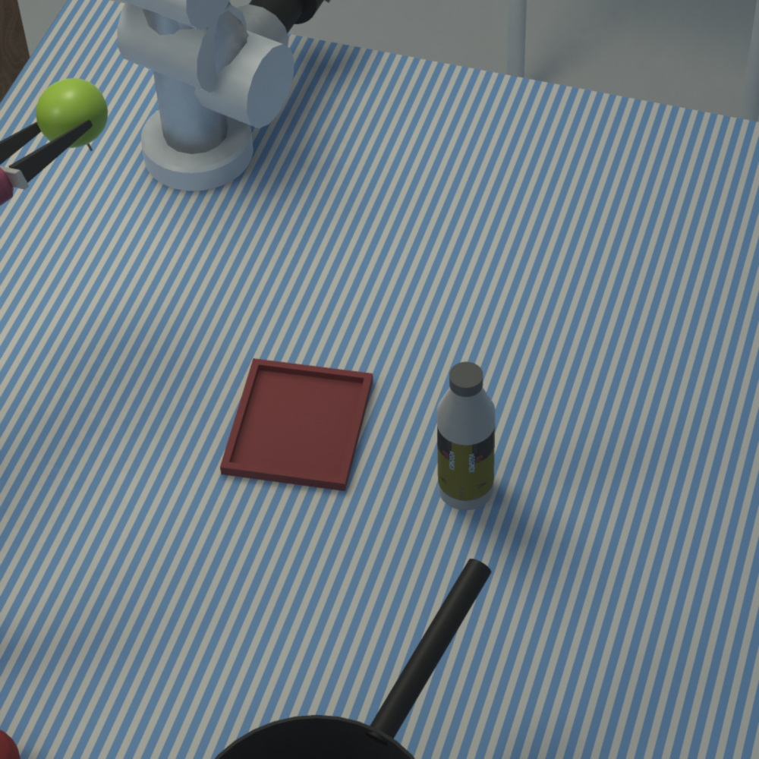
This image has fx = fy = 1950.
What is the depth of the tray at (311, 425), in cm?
191.9
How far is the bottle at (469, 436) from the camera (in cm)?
174.5
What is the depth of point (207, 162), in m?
2.092
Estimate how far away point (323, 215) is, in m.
2.085
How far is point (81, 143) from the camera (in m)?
1.779
